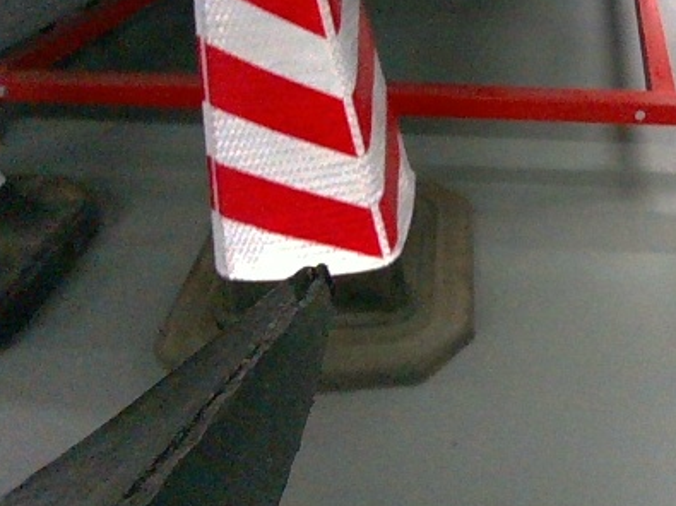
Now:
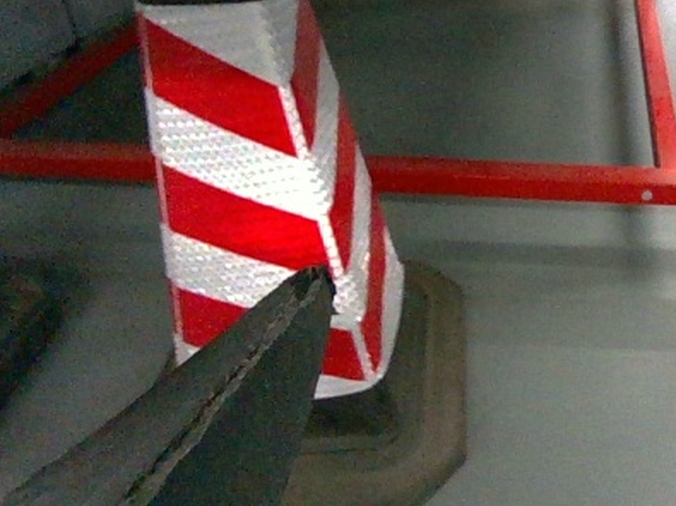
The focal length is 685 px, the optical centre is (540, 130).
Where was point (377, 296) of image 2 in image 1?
[393, 182]
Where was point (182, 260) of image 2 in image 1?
[221, 136]
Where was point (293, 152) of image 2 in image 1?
[322, 33]
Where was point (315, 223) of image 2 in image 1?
[341, 101]
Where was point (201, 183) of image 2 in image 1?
[240, 61]
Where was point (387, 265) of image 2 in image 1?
[401, 161]
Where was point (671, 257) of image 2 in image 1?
[663, 178]
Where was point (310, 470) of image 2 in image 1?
[333, 341]
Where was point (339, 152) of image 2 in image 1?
[361, 44]
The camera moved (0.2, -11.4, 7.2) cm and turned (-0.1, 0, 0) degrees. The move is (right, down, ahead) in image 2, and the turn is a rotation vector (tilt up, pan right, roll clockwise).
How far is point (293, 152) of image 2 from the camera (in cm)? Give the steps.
Match in image 1: (322, 33)
Lens distortion: small
With the camera's turn undone = (322, 33) rotated by (0.1, 0, 0) degrees = (322, 32)
Disparity in y = 32 − 152 = -120 px
Pixels from centre = 32 − 130 = -98 px
Depth = (focal length × move down − pixels from centre × move ahead) / disparity = (685 × (-11.4) − (-98) × 7.2) / (-120) = (-7809 − (-705.6)) / (-120) = -7103.4 / (-120) = 59.2 cm
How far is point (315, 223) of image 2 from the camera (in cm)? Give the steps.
Match in image 1: (341, 101)
Lens distortion: small
With the camera's turn undone = (341, 101) rotated by (0.1, 0, 0) degrees = (341, 100)
Disparity in y = 100 − 223 = -123 px
Pixels from centre = 100 − 130 = -30 px
Depth = (focal length × move down − pixels from centre × move ahead) / disparity = (685 × (-11.4) − (-30) × 7.2) / (-123) = (-7809 − (-216)) / (-123) = -7593 / (-123) = 61.7 cm
